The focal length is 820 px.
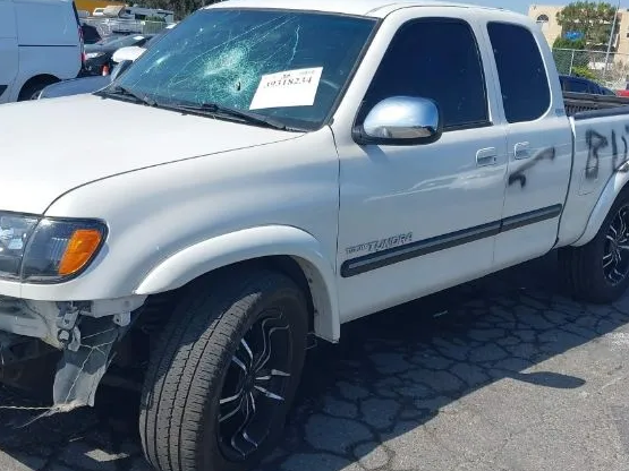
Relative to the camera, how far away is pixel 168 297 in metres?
3.06

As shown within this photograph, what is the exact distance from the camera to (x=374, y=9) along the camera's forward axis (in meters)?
3.92

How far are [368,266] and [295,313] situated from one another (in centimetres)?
49

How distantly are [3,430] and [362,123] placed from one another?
202 centimetres

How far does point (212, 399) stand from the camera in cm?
294

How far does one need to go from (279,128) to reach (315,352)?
1592mm

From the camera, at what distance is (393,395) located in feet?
13.6

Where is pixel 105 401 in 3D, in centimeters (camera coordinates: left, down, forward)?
(96, 77, 376)

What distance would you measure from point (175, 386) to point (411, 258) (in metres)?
1.42

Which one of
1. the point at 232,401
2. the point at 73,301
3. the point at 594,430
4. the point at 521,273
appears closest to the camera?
the point at 73,301

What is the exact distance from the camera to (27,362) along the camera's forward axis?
112 inches

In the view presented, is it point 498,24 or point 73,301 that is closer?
point 73,301

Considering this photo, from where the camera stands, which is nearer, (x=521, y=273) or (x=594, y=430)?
(x=594, y=430)

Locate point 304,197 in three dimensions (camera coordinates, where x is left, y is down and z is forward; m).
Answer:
(0.04, -0.15, 3.23)

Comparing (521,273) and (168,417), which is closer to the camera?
(168,417)

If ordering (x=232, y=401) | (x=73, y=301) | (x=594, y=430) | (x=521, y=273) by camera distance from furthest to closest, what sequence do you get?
(x=521, y=273), (x=594, y=430), (x=232, y=401), (x=73, y=301)

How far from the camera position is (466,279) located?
170 inches

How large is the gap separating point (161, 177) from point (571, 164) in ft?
9.55

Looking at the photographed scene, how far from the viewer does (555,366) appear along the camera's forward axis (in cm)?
470

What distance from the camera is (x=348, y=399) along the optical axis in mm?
4059

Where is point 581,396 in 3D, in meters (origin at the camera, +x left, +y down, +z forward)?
(-1.41, 0.85, 4.34)

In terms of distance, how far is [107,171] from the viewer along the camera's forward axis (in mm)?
2783

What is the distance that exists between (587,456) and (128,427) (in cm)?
205
